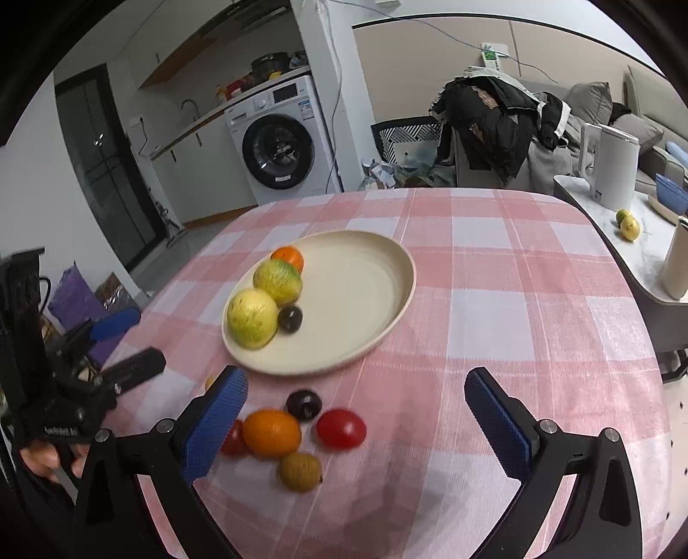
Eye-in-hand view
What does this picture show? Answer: A gripper reaches over a table with a pink checked tablecloth, where fruit lies on and beside a round plate, with a washing machine and a cluttered sofa area behind.
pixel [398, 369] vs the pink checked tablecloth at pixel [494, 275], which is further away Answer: the pink checked tablecloth at pixel [494, 275]
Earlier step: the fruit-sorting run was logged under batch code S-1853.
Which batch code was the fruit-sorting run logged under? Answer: It was logged under batch code S-1853.
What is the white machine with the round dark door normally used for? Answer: It is normally used for washing clothes.
